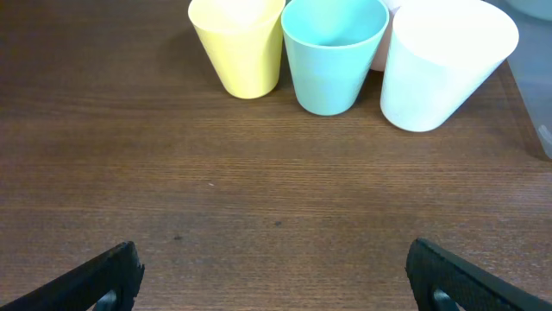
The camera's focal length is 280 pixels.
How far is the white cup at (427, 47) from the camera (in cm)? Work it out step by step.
Physical size: about 7.6 cm
Opposite edges: (395, 16), (473, 92)
Apparent size = sqrt((473 - 395)^2 + (92 - 16)^2) = 109 px
Distance = focal length * physical size / apparent size = 280 * 7.6 / 109 = 19.5 cm
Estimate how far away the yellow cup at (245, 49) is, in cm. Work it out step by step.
Physical size: about 6.4 cm
Opposite edges: (204, 49), (281, 49)
Apparent size = 281 - 204 = 77 px
Distance = focal length * physical size / apparent size = 280 * 6.4 / 77 = 23.3 cm
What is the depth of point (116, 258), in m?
0.08
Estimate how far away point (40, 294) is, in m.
0.06
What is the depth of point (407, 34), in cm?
19.1
